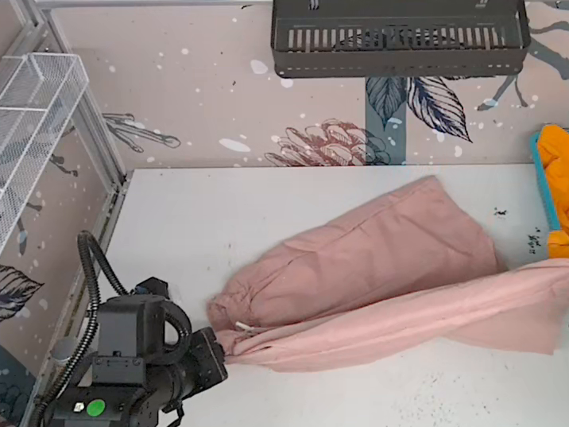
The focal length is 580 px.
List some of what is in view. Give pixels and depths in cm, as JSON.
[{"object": "black hanging shelf basket", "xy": [482, 31], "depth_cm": 95.6}]
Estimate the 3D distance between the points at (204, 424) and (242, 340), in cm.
20.0
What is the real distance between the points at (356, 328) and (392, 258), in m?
0.352
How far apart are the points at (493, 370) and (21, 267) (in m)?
0.797
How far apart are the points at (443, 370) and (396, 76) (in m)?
0.551
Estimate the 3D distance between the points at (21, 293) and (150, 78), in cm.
44.1
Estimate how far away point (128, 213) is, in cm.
117.0
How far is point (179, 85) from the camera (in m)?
1.115
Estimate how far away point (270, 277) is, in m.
1.034
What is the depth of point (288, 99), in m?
1.133
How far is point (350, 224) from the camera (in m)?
1.120
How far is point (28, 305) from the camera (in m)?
0.966
